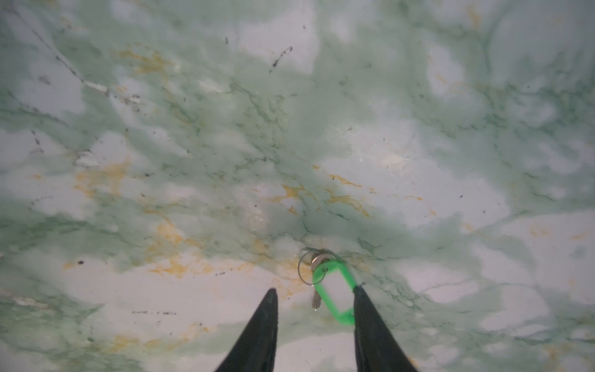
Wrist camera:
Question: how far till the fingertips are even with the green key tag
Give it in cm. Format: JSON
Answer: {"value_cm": 3.0}

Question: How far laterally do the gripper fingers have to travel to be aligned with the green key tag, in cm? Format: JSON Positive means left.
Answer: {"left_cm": -1.6}

